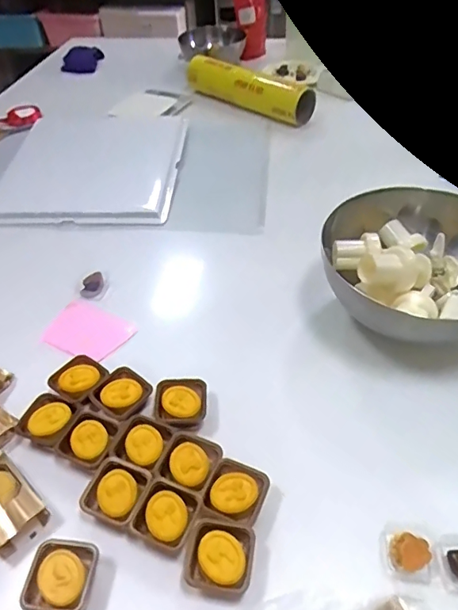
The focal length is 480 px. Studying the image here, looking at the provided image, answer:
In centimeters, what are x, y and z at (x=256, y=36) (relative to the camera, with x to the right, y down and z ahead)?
(8.0, -78.7, 141.3)

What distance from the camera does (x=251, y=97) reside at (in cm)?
116.3

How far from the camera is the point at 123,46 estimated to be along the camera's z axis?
1.313m

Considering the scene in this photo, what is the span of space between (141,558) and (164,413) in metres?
0.164

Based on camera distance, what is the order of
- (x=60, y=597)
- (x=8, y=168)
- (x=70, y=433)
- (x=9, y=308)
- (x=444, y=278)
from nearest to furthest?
(x=60, y=597) → (x=70, y=433) → (x=444, y=278) → (x=8, y=168) → (x=9, y=308)

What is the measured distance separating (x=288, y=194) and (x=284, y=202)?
3.0cm

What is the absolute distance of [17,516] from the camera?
1.676 feet

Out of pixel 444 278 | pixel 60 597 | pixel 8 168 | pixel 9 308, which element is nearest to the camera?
pixel 60 597

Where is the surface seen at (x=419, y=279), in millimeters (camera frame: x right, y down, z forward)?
(257, -35, 649)

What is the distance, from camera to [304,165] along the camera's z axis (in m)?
1.063

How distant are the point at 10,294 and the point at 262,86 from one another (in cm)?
81.6

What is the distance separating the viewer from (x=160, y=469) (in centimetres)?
54.7

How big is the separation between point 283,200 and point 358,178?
222mm

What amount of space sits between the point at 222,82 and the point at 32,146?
1.598ft

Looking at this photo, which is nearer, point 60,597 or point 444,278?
point 60,597

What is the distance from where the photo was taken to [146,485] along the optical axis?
1.733 feet

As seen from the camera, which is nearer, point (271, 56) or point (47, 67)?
point (47, 67)

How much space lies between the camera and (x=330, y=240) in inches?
26.91

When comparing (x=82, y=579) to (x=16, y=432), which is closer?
(x=82, y=579)

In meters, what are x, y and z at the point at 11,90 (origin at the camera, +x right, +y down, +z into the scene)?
(-0.613, -0.605, 1.358)

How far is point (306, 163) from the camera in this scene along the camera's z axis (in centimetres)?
106.8

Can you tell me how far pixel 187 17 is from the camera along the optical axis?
2311 mm

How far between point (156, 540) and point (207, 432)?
0.464ft
